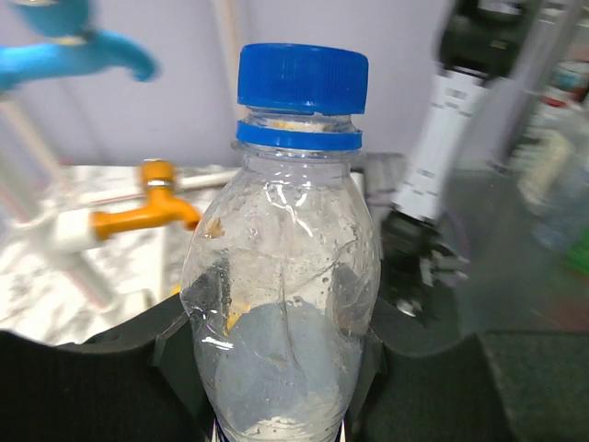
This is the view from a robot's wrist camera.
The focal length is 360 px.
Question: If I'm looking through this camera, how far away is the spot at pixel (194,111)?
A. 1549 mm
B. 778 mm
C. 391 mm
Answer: B.

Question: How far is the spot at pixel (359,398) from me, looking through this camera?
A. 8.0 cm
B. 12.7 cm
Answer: A.

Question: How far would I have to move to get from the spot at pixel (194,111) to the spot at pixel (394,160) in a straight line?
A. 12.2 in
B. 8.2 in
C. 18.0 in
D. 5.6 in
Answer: C.

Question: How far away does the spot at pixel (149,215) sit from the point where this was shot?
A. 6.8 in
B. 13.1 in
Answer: B.

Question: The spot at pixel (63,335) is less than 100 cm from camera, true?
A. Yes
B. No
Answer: A.

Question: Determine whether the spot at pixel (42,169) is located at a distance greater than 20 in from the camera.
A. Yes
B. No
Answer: A.

